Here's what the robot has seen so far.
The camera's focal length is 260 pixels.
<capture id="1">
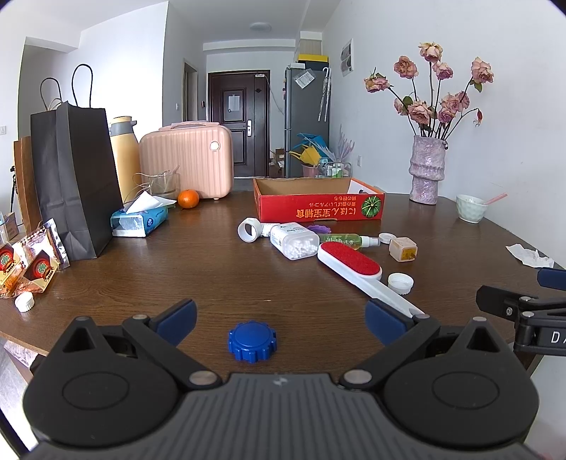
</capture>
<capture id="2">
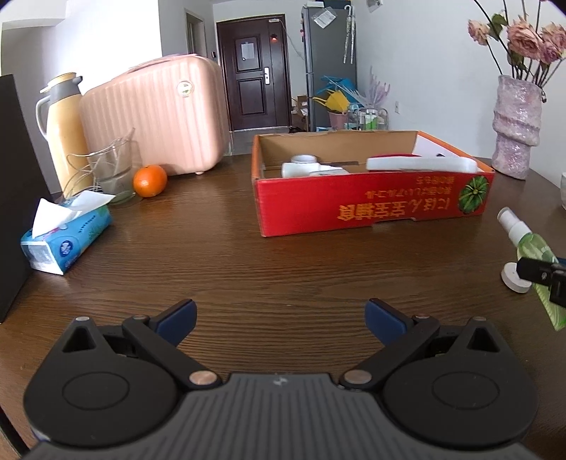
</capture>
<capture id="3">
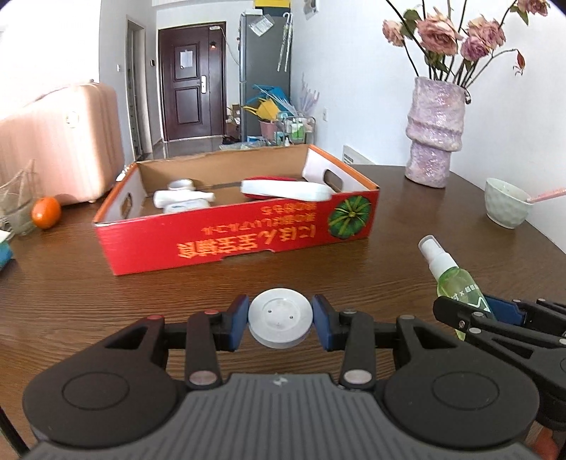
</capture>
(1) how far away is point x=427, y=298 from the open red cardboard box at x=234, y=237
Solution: around 218 mm
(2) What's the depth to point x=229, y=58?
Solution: around 3683 mm
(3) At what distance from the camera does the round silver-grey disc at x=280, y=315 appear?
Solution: around 130 mm
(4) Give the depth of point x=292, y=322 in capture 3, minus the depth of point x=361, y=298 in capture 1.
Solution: -238 mm
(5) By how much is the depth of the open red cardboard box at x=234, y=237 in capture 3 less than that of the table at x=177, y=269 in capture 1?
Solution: 154 mm
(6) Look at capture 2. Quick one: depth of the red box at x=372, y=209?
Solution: around 289 mm
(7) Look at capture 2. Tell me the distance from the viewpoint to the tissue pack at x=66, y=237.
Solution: around 265 mm
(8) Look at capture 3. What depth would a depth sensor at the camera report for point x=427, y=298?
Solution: around 245 mm
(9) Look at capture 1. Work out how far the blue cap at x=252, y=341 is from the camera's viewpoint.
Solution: around 265 mm
